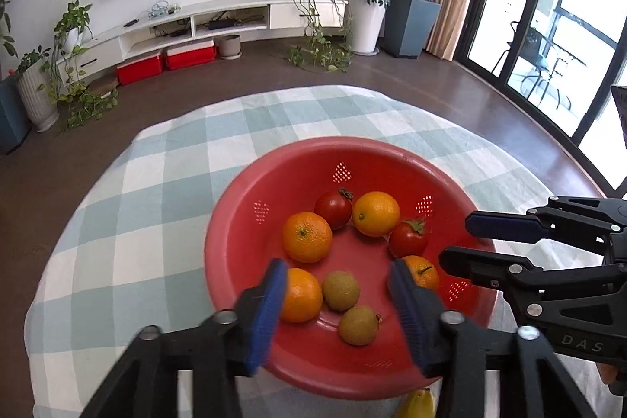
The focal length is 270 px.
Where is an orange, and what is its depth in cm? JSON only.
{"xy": [306, 230], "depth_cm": 19.6}
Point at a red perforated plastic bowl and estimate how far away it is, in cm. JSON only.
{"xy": [284, 183], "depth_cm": 21.1}
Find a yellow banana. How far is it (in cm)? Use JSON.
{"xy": [416, 406], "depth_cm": 12.7}
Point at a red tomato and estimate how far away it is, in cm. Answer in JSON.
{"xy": [335, 207], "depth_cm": 22.2}
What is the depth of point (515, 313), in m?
0.098
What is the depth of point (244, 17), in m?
1.489
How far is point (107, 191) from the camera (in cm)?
22.4
